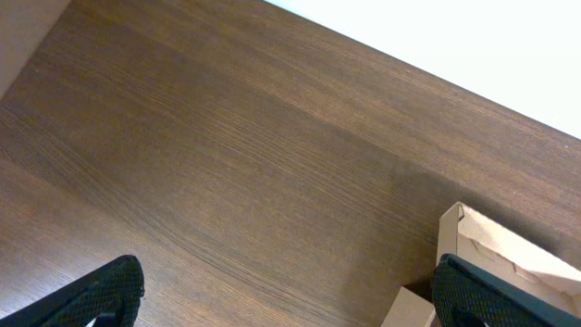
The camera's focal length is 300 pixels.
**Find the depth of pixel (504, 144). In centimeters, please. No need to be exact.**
46 cm from the camera.

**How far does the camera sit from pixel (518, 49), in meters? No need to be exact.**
Looks like 0.37 m.

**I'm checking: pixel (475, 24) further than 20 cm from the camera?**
Yes.

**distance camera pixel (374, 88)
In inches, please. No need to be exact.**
Estimated at 19 in.

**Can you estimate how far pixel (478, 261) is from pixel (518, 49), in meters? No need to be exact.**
0.27 m or so.

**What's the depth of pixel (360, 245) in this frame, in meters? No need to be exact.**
That's 0.43 m.

